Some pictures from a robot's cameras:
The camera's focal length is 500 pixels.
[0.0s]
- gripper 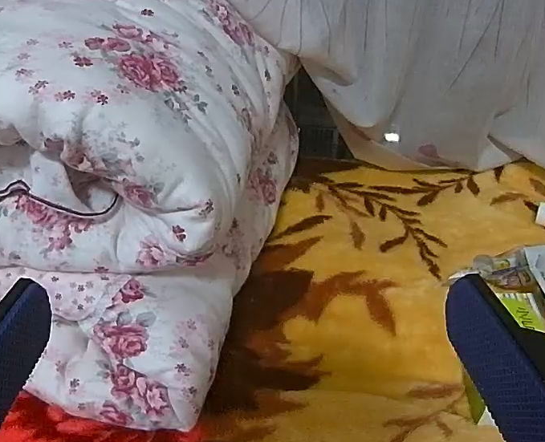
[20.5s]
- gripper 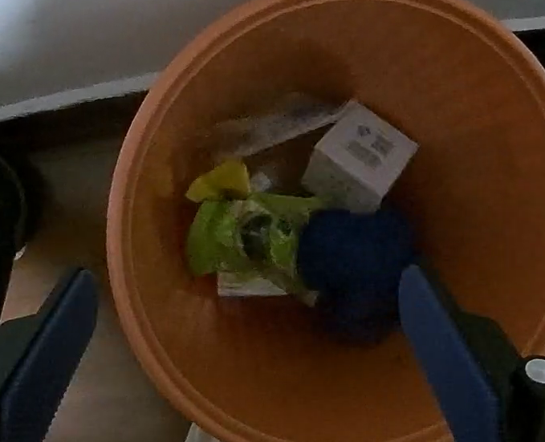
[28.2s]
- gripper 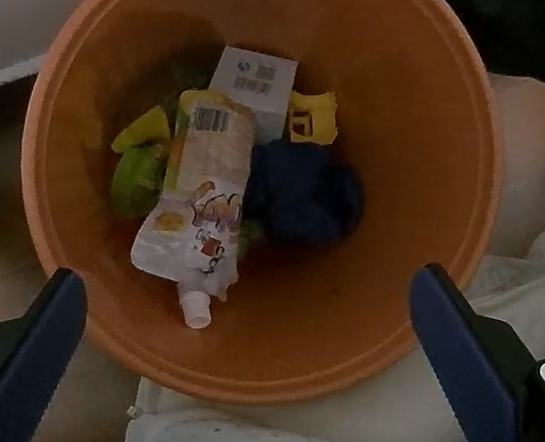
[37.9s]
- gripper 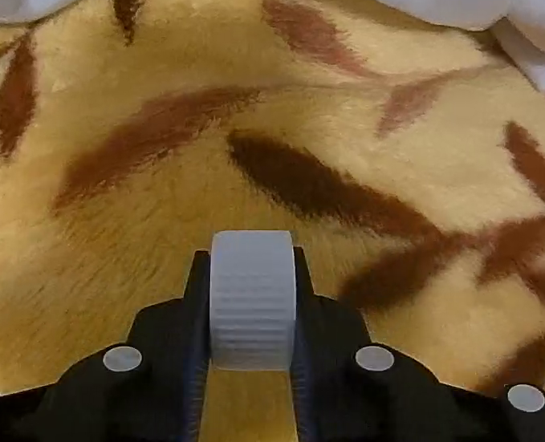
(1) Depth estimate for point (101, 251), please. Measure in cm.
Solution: 14.0 cm
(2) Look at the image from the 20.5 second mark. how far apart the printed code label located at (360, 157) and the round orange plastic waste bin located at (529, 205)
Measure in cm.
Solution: 11.1 cm
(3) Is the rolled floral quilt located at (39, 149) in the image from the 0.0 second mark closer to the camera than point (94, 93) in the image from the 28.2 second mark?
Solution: no
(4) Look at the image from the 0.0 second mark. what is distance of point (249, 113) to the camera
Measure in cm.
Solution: 41.5 cm
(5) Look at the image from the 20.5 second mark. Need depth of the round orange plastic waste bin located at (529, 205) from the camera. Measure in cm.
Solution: 26.6 cm
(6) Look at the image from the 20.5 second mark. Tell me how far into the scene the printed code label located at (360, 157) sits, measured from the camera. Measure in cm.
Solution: 30.6 cm
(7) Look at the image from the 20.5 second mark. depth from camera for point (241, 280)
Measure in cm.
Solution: 31.9 cm
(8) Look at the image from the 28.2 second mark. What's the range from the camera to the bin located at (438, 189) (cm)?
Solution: 29.1 cm
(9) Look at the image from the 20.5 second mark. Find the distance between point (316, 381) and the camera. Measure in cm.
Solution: 29.1 cm
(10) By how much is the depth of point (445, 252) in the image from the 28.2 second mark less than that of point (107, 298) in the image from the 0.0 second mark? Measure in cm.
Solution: 8.3 cm
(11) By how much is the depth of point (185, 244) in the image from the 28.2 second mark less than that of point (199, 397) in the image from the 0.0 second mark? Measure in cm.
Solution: 5.1 cm
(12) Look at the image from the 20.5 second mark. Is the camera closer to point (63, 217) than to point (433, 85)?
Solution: no
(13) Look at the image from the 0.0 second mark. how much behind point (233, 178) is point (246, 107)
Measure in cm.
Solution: 5.7 cm
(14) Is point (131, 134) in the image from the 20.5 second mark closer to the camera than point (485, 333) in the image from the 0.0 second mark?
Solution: no
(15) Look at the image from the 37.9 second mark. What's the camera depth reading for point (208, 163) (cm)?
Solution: 15.6 cm
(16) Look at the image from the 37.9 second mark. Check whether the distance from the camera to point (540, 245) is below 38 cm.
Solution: yes
